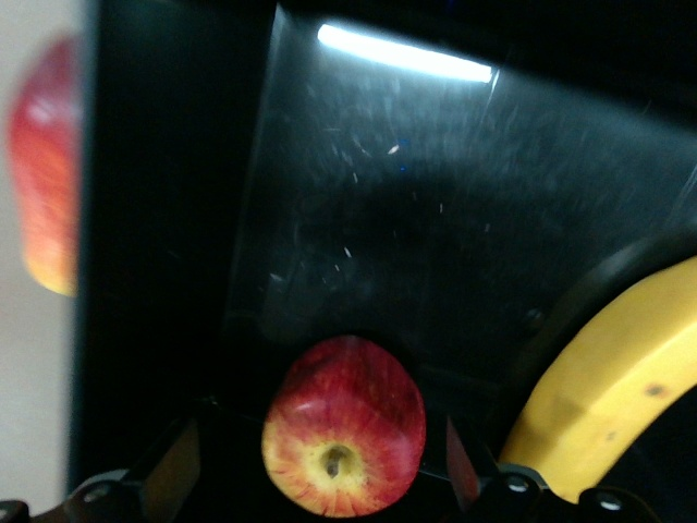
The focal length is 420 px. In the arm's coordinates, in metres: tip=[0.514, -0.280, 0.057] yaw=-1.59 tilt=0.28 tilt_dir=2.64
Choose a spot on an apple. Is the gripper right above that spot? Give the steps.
Apple: at (344, 425)
Going straight down, the gripper lands at: (326, 422)
Error right in the image ~ 0.008 m
Error up in the image ~ -0.002 m
Image right, in the arm's axes = (cos(yaw), sin(yaw)) = (cos(-1.59), sin(-1.59)) = (-0.019, -1.000)
Image up, in the arm's axes = (-sin(yaw), cos(yaw)) = (1.000, -0.019)
Move = error right * image right + error up * image up = 0.008 * (-0.019, -1.000) + (-0.002) * (1.000, -0.019) = (-0.002, -0.008) m
Goal = tip + move = (0.514, -0.280) + (-0.002, -0.008) = (0.512, -0.288) m
Distance to move = sqrt((-0.002)**2 + (-0.008)**2) = 0.008 m
Lined up (within 0.02 m)? 0.008 < 0.02, so yes
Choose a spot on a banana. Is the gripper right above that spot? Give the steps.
Banana: at (627, 365)
Going straight down, the gripper lands at: (326, 422)
Error right in the image ~ 0.121 m
Error up in the image ~ 0.015 m
Image right, in the arm's axes = (cos(yaw), sin(yaw)) = (cos(-1.59), sin(-1.59)) = (-0.019, -1.000)
Image up, in the arm's axes = (-sin(yaw), cos(yaw)) = (1.000, -0.019)
Move = error right * image right + error up * image up = 0.121 * (-0.019, -1.000) + 0.015 * (1.000, -0.019) = (0.013, -0.121) m
Goal = tip + move = (0.514, -0.280) + (0.013, -0.121) = (0.527, -0.401) m
Distance to move = sqrt(0.013**2 + (-0.121)**2) = 0.122 m
Lined up (within 0.02 m)? 0.122 >= 0.02, so no
